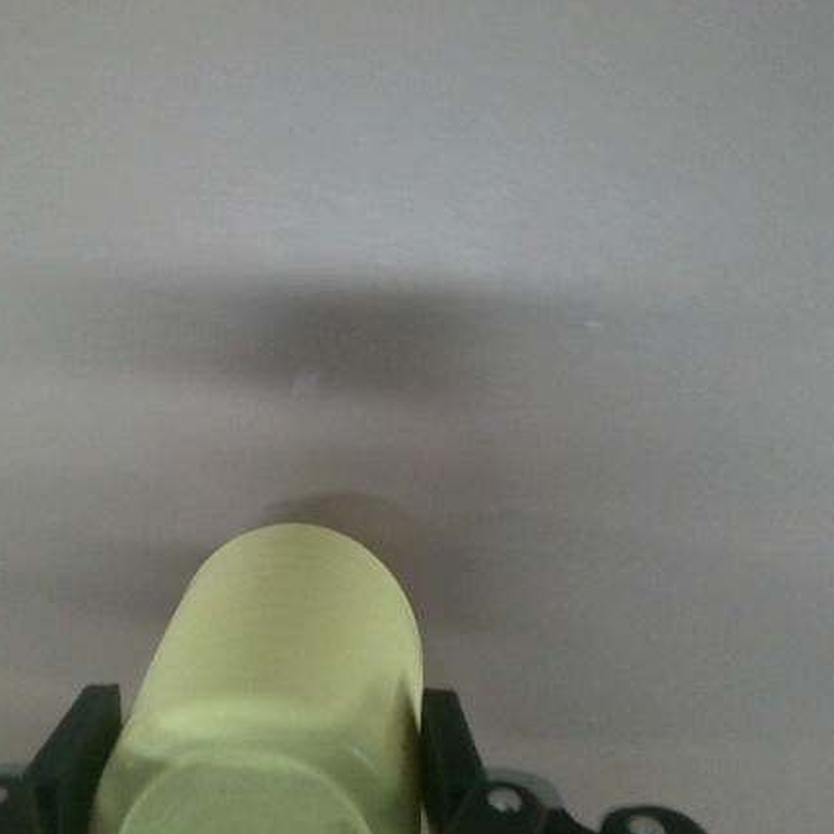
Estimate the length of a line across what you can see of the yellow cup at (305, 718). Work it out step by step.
Real size ≈ 5.3 cm
Edge pixels: (128, 718), (417, 718)
Size in the image = 417 - 128 = 289 px
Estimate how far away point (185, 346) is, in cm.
24.4
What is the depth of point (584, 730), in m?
0.262
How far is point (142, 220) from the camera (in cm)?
23.7
